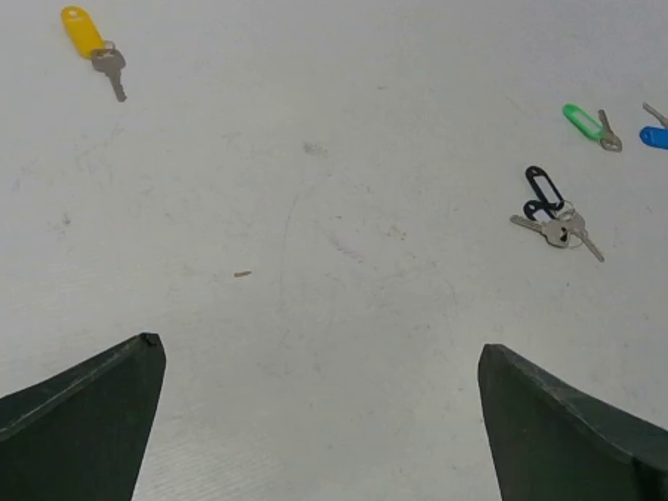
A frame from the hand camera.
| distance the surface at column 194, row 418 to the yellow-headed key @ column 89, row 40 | 31.4cm. |
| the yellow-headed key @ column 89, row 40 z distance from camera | 47.2cm. |
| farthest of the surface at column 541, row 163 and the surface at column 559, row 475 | The surface at column 541, row 163. |
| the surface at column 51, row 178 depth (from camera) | 41.3cm. |
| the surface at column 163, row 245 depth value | 40.7cm. |
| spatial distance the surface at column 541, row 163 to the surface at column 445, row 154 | 9.4cm. |
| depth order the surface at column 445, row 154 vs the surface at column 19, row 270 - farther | The surface at column 445, row 154. |
